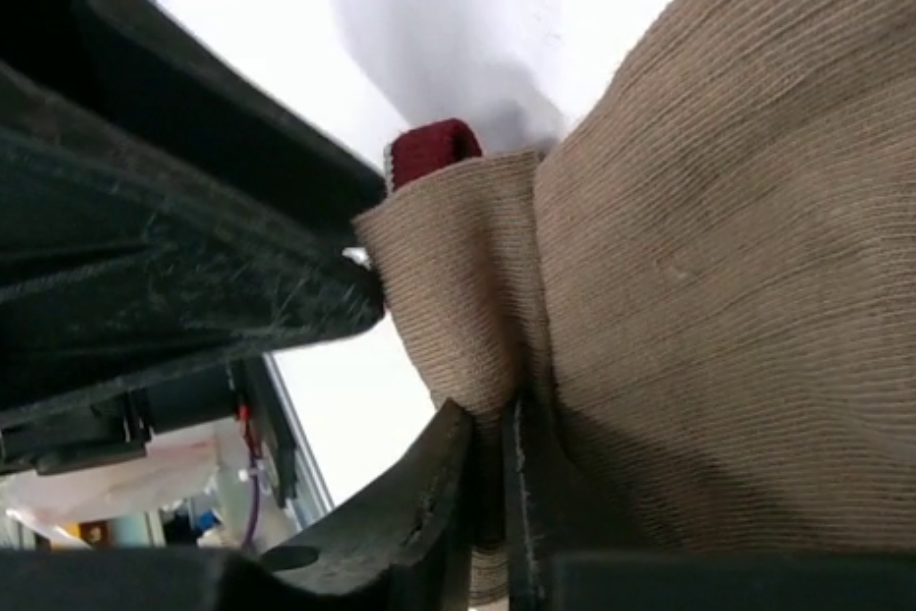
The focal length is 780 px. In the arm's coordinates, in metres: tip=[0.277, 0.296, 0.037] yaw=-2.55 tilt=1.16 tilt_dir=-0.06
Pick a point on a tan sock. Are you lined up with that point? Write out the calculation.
Tan sock: at (832, 224)
Spot straight below the gripper: (530, 400)
Offset right in the picture ≈ 0.068 m
Offset up in the picture ≈ 0.045 m
Picture right, in the arm's axes = (cos(yaw), sin(yaw)) = (cos(-2.55), sin(-2.55)) = (-0.830, -0.558)
Picture up, in the arm's axes = (-sin(yaw), cos(yaw)) = (0.558, -0.830)
Move = offset right × picture right + offset up × picture up = 0.068 × (-0.830, -0.558) + 0.045 × (0.558, -0.830) = (-0.031, -0.075) m
Target = tip + move = (0.277, 0.296) + (-0.031, -0.075) = (0.246, 0.221) m
Distance to move = √((-0.031)² + (-0.075)²) = 0.081 m
Lined up (within 0.02 m)? 0.081 ≥ 0.02, so no
